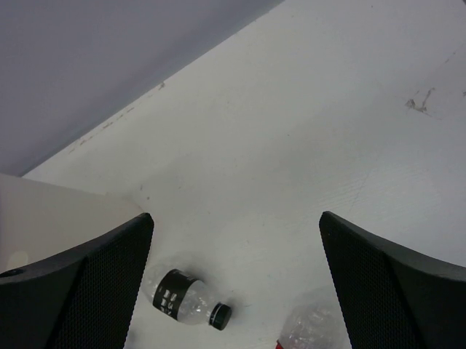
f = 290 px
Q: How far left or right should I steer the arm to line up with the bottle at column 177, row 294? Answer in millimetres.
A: Left by 82 mm.
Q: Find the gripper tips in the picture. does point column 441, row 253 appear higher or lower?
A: Lower.
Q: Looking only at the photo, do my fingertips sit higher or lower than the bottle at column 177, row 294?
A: Higher.
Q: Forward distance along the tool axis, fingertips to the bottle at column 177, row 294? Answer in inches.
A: Approx. 1.8 in.
